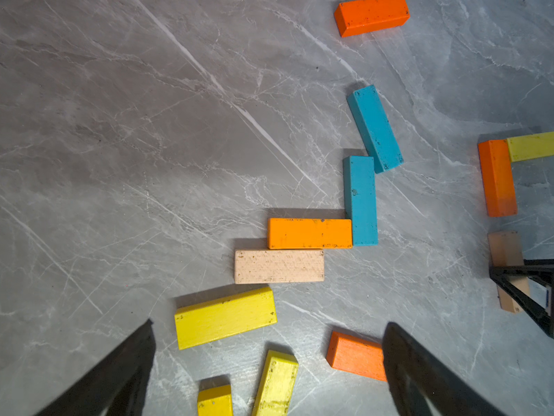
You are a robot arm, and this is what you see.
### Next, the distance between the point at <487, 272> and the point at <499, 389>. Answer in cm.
~12.8 centimetres

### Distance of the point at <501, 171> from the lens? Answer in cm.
~29.3 centimetres

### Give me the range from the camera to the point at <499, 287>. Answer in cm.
~29.3 centimetres

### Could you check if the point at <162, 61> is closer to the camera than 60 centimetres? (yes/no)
yes

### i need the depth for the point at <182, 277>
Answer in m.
~0.216 metres

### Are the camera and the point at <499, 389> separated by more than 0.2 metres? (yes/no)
yes

